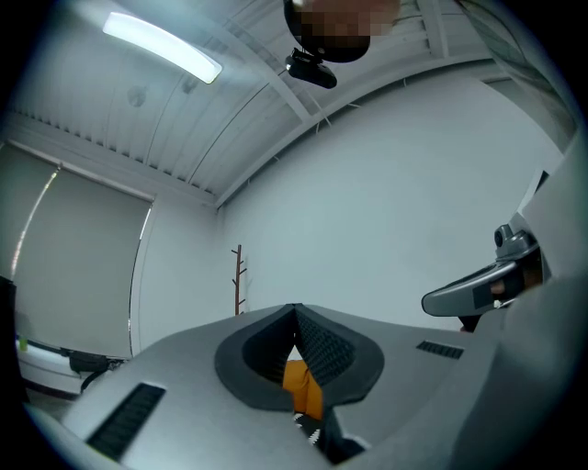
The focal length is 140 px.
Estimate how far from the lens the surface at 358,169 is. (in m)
0.99 m.
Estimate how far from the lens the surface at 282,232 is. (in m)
1.29 m.
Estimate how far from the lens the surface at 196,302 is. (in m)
1.43 m.
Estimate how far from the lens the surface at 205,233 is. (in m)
1.95 m.
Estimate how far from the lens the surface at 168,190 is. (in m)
1.63 m.
